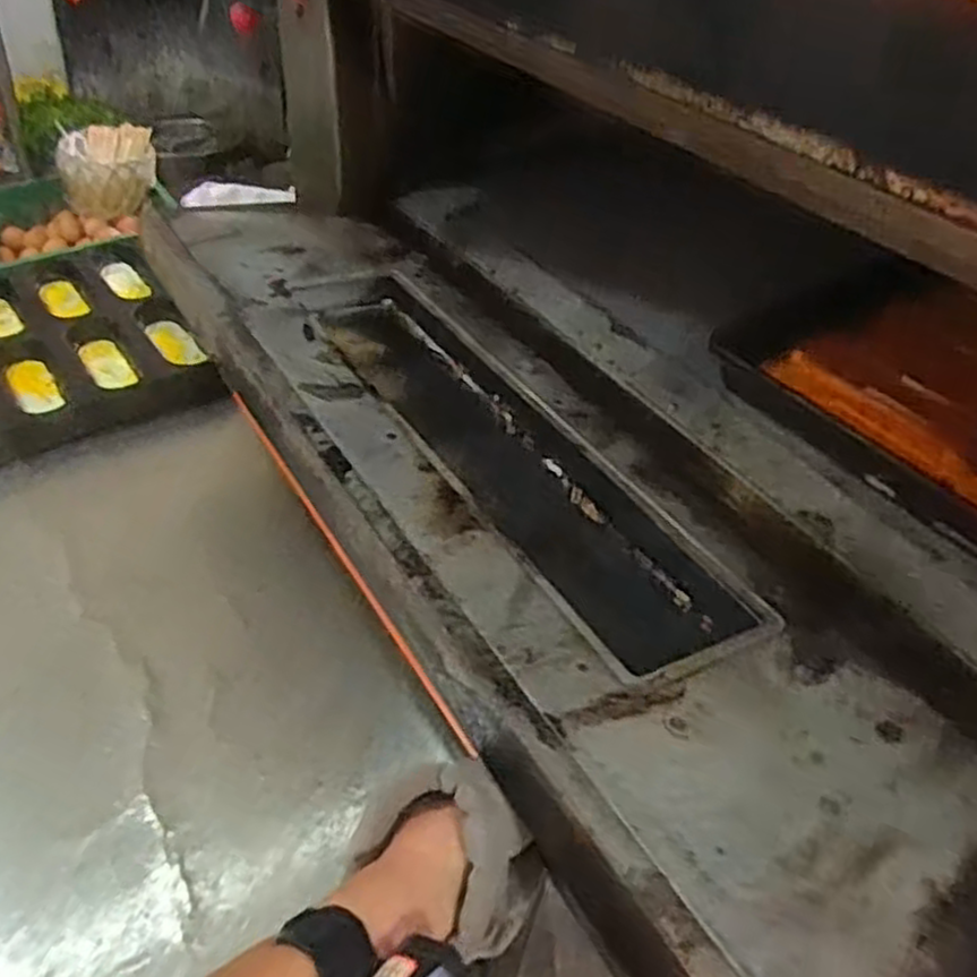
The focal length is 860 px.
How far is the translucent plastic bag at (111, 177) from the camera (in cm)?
163.5
